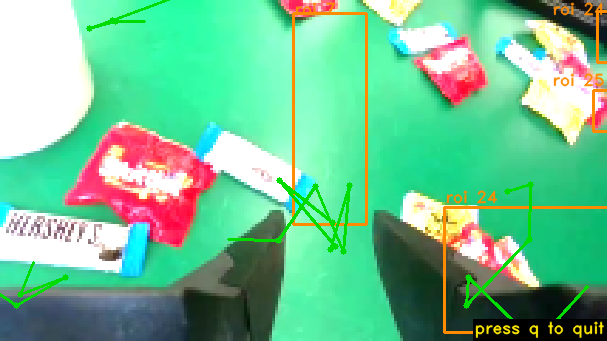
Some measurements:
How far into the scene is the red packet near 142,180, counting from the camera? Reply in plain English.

Close to 8.4 inches.

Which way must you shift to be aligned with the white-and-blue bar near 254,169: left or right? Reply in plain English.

Left, I think.

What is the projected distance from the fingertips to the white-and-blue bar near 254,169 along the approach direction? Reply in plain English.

Around 5.2 inches to go.

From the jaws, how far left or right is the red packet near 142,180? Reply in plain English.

Should be 4.9 inches left.

